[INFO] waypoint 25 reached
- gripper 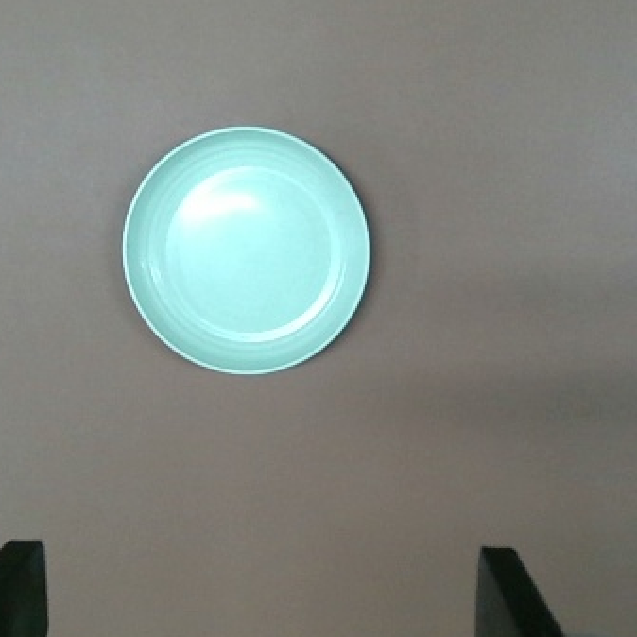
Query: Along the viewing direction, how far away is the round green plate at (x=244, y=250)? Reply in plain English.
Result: Estimated at 610 mm.
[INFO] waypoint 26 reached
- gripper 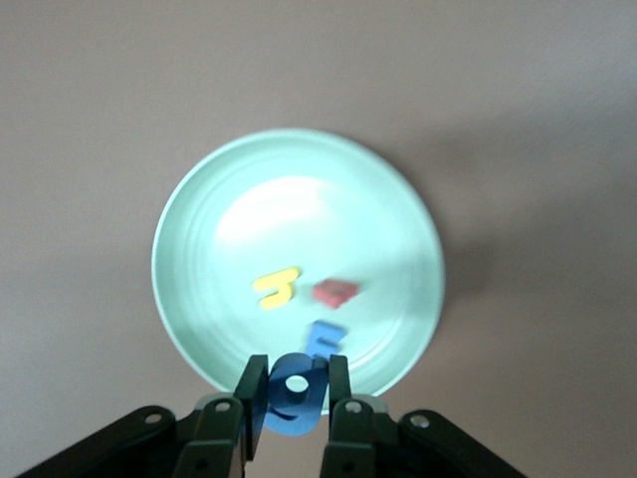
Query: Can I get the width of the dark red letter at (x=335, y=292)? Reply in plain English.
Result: The dark red letter at (x=335, y=292): about 20 mm.
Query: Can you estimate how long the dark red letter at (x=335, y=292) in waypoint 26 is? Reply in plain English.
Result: around 28 mm
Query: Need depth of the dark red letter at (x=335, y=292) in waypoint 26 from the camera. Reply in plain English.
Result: 273 mm.
